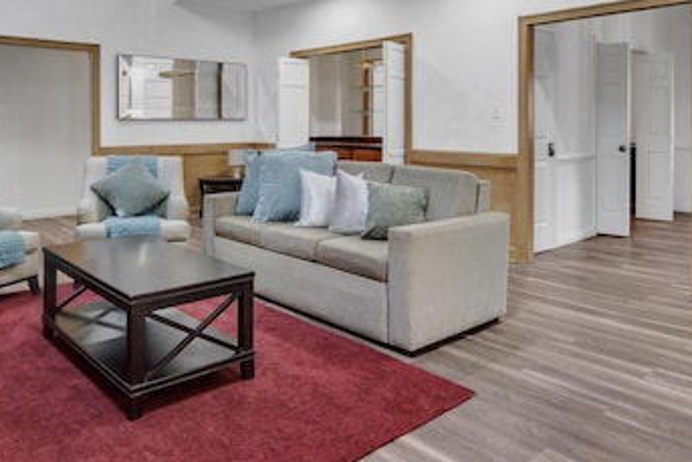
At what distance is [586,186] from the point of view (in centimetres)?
596

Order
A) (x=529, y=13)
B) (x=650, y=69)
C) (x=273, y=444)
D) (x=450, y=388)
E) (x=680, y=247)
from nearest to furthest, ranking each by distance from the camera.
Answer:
(x=273, y=444)
(x=450, y=388)
(x=529, y=13)
(x=680, y=247)
(x=650, y=69)

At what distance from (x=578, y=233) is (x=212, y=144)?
4.19m

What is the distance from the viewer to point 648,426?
2346mm

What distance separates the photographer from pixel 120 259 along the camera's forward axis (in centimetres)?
283

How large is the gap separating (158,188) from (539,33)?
3422 mm

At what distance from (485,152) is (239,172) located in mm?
3171

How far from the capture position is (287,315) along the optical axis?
11.3ft

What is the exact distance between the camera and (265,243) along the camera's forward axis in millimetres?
3651

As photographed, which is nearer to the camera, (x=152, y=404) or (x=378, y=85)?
(x=152, y=404)

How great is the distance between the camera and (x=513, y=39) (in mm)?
4677

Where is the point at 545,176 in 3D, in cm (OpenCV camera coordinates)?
(176, -51, 530)

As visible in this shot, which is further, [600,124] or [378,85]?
[378,85]

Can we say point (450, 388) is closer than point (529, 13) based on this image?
Yes

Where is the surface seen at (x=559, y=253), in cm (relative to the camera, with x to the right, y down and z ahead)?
(184, 16, 528)

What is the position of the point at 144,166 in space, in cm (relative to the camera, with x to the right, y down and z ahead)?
(-154, -50, 436)

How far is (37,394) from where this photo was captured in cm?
243

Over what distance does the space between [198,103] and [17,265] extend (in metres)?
3.81

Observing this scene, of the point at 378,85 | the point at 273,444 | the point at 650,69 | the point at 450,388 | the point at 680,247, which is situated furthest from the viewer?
the point at 378,85

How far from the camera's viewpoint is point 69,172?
23.6ft

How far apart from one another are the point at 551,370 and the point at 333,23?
451 cm

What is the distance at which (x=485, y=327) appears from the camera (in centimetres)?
335

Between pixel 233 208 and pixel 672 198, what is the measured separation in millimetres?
5287
